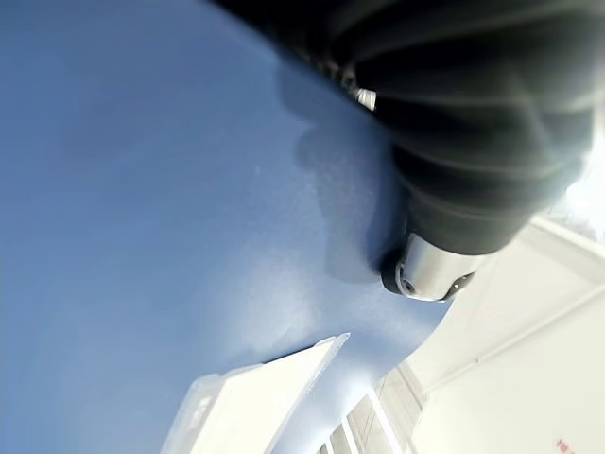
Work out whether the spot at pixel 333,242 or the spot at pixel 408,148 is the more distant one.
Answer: spot at pixel 333,242
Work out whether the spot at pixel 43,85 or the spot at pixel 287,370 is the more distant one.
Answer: spot at pixel 287,370
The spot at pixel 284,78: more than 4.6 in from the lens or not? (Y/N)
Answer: N
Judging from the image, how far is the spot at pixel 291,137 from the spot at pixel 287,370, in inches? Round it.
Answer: 4
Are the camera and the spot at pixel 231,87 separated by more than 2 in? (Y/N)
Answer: Y
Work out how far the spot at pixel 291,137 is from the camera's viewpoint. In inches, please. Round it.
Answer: 3
